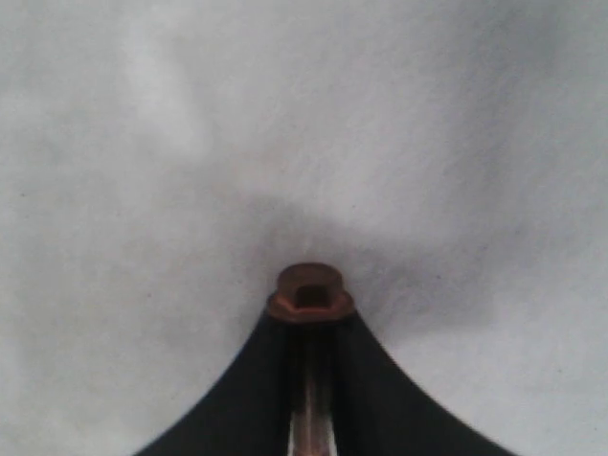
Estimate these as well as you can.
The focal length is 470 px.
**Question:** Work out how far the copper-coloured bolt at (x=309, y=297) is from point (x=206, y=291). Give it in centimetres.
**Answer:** 2.9 centimetres

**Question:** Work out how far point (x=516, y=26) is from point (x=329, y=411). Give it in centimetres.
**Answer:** 10.2 centimetres

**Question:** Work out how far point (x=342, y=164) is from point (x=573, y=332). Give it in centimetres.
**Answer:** 7.9 centimetres

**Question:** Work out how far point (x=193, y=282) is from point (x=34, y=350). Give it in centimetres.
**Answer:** 4.3 centimetres

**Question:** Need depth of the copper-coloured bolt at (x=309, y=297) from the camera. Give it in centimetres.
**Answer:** 11.0 centimetres

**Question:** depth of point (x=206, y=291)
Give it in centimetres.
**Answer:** 12.2 centimetres

